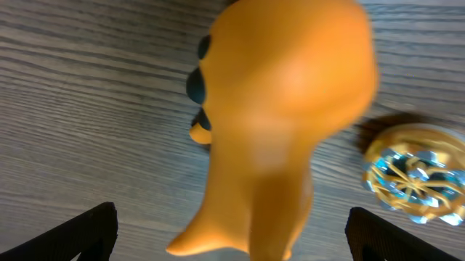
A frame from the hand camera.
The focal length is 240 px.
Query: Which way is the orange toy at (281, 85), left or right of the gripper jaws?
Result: right
